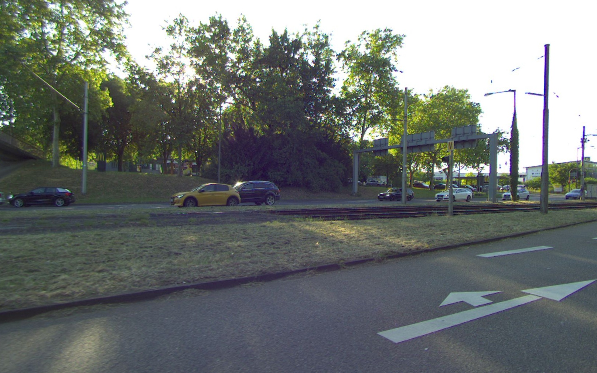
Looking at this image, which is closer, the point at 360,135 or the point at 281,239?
the point at 281,239

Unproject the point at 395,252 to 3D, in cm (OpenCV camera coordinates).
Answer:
(197, 128, 753)

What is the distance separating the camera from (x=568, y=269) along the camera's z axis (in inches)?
276

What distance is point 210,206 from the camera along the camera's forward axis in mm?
18640

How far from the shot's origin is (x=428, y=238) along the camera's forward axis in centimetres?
919

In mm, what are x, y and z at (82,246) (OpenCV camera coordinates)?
(-4427, 1189, 7253)

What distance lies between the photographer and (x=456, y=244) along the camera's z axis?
902 cm

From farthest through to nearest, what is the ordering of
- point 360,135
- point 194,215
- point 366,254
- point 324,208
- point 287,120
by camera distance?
point 360,135
point 287,120
point 324,208
point 194,215
point 366,254

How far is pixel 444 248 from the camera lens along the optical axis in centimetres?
870

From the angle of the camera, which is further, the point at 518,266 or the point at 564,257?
the point at 564,257

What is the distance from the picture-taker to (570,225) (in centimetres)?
1467

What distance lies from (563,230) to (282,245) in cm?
1069

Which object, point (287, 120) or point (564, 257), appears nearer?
point (564, 257)

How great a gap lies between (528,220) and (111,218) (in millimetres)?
15703

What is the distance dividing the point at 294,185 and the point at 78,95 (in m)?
25.2

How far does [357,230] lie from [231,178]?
30717 mm

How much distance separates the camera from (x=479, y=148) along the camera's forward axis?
218ft

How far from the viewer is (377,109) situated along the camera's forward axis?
1869 inches

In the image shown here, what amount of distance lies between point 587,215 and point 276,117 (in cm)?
3133

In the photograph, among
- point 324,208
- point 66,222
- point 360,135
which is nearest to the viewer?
point 66,222

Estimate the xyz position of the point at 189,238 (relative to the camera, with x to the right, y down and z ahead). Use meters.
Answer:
(-2.58, 1.17, 8.50)

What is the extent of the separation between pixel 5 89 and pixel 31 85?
23.6 ft

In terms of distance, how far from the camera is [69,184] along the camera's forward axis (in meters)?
33.1
